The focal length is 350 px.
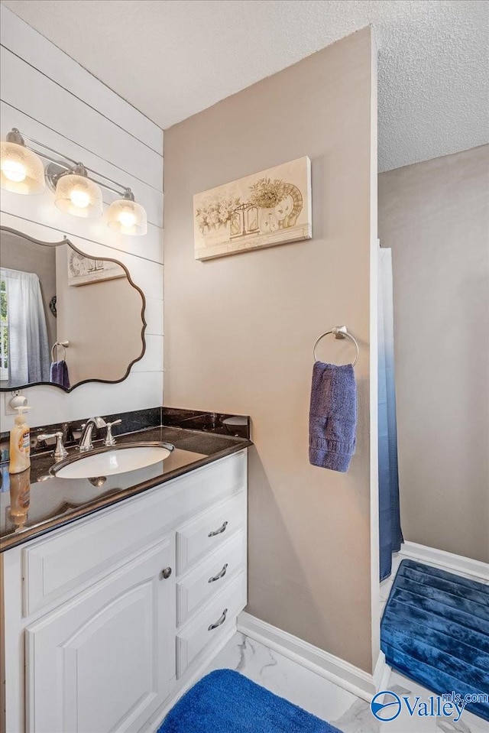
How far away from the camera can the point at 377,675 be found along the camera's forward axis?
1.32 meters

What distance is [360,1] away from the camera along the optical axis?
1197 mm

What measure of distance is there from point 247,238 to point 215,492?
1.08 m

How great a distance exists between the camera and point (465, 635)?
1.54 m

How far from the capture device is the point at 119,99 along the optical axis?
1.62 metres

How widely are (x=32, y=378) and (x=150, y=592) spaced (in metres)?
0.86

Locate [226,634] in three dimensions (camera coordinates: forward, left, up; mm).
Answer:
(1533, 79, -1183)

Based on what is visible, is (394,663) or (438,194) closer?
(394,663)

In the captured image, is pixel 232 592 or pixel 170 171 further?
pixel 170 171

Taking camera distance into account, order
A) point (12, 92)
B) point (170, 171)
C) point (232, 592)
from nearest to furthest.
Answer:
point (12, 92), point (232, 592), point (170, 171)

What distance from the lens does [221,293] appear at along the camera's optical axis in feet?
5.41

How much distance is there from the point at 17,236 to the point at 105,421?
0.81m

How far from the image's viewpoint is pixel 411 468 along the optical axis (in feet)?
7.22

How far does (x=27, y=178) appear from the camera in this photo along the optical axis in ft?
3.94

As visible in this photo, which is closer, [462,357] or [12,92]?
[12,92]

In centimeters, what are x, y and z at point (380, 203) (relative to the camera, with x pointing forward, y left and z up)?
(231, -90, 108)

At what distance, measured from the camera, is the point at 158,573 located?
112 cm

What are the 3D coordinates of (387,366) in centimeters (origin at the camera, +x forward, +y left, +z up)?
(196, -81, 0)

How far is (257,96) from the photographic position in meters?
1.55

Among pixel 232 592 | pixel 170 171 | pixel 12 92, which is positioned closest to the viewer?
pixel 12 92

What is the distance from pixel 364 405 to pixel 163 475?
766mm

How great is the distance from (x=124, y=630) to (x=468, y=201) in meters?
2.60

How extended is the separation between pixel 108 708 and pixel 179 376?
1.24m
